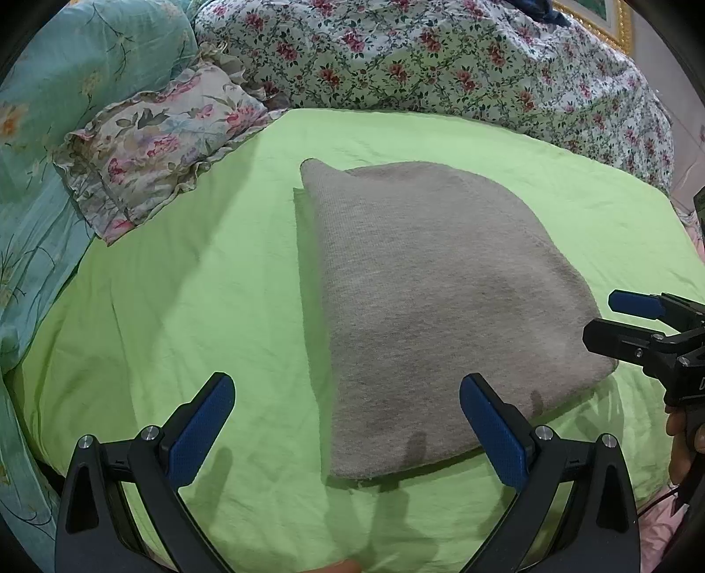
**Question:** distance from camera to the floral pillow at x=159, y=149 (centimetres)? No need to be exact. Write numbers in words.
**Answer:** Thirty-one centimetres

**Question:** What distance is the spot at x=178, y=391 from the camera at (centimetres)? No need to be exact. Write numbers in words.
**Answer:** Eighteen centimetres

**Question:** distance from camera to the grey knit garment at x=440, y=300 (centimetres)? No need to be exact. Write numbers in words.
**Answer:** Seventeen centimetres

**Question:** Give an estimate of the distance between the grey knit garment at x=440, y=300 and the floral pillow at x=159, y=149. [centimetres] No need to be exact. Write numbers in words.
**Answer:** Forty-five centimetres

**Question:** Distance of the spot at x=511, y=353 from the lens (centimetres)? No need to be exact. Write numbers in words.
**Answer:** Fifteen centimetres

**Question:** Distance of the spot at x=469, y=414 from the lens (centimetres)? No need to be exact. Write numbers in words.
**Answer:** Ten centimetres

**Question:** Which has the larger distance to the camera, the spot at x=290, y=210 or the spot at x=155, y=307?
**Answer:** The spot at x=290, y=210

